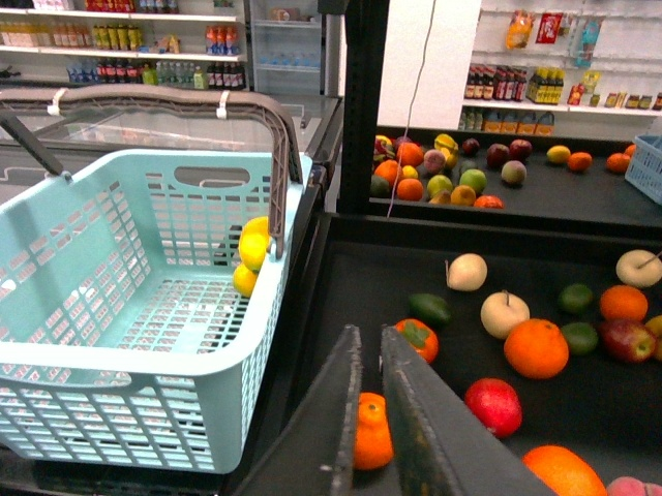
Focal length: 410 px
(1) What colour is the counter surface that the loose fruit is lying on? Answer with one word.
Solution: Black
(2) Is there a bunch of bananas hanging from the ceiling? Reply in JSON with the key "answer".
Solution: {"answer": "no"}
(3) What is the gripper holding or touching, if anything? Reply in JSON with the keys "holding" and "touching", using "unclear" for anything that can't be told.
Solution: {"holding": "unclear, but an orange-coloured round item is seen between the fingers", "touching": "unclear"}
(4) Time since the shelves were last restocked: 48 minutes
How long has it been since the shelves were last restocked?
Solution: 48 minutes
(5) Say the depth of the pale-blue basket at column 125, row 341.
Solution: 19.9 in
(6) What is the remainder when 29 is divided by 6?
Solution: The remainder is 5.
